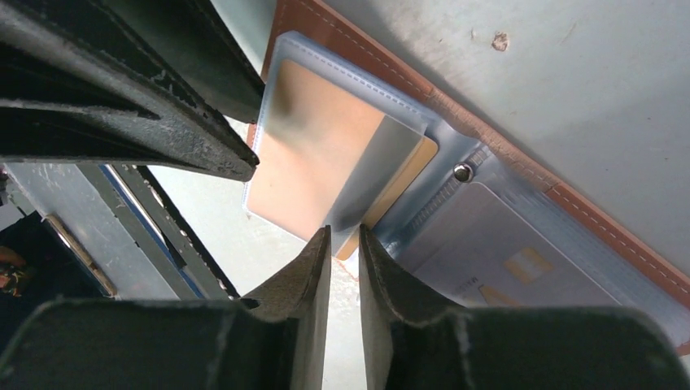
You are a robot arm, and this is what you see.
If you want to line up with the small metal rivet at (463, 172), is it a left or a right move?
right
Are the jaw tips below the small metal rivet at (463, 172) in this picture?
yes
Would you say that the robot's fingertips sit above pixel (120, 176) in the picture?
no
